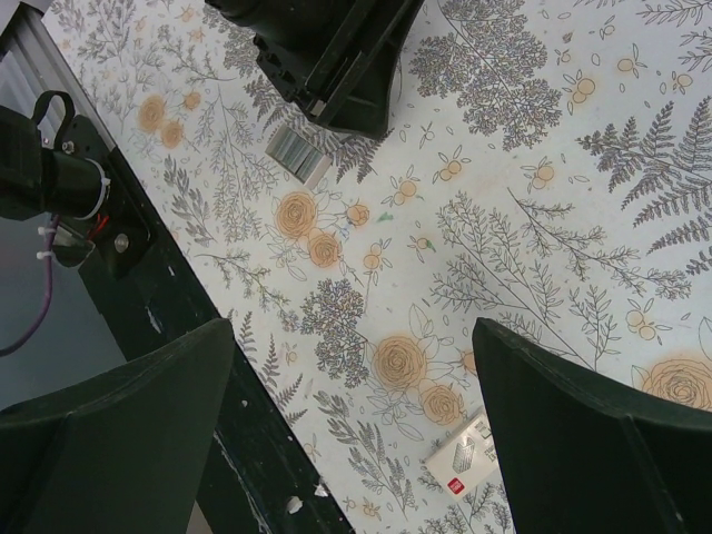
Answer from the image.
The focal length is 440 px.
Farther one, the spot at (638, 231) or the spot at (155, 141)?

The spot at (155, 141)

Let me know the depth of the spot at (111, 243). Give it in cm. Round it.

45 cm

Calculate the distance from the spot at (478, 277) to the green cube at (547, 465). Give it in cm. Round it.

I'd need a view that shows the green cube, and this one doesn't.

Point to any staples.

(295, 150)

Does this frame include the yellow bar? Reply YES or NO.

NO

